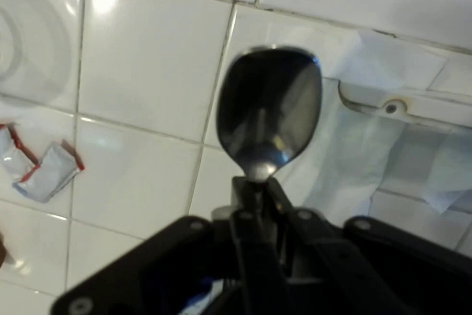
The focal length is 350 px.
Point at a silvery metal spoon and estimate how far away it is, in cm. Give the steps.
Pixel: (268, 109)
Edges: (269, 47), (269, 177)
Size in the image = 177 - 47 = 130 px
True size: about 5.8 cm
Distance from the camera = focal length * true size / size in the image = 350 * 5.8 / 130 = 15.6 cm
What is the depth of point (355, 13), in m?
0.236
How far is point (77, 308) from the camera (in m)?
0.084
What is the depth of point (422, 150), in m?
0.262
